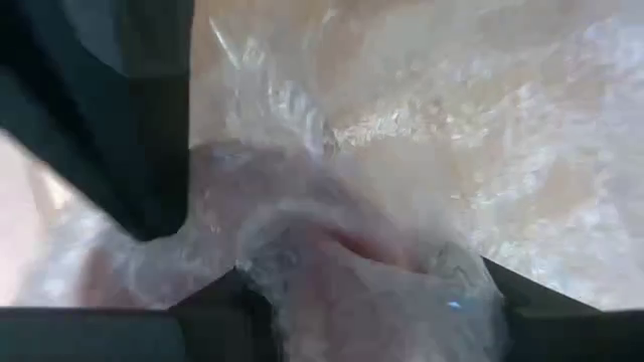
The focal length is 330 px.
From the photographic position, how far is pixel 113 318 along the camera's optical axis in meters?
0.034

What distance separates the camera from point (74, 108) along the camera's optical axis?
66 millimetres

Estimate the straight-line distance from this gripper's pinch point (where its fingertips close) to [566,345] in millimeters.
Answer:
68

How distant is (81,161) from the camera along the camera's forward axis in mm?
69

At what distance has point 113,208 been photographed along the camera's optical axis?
0.250ft

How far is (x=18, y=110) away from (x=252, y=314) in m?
0.059

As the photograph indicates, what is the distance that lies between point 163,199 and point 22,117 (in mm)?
31

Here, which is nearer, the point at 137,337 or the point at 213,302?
the point at 137,337

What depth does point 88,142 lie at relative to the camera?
68mm

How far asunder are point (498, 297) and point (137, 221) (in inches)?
3.26

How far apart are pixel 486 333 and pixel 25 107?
0.100 meters

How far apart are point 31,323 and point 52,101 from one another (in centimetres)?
4.9

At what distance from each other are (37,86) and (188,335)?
6.1 cm

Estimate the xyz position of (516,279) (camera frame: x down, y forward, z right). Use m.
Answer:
(0.020, 0.068, 0.041)

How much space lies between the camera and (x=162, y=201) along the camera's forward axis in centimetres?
8.1

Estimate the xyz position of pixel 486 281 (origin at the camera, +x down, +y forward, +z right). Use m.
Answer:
(0.021, 0.068, 0.034)

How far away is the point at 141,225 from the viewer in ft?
0.267

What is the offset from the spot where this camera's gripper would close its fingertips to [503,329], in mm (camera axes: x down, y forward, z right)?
(9, -49, 23)

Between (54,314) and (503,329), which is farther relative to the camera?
(503,329)

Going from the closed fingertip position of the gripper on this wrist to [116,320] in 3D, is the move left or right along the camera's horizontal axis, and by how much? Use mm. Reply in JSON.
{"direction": "left", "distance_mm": 32}

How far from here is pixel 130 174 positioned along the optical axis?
0.073 meters

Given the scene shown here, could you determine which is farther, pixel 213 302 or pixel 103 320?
pixel 213 302

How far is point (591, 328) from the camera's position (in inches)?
1.68

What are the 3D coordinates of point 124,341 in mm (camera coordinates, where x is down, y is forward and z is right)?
(17, 35, -22)
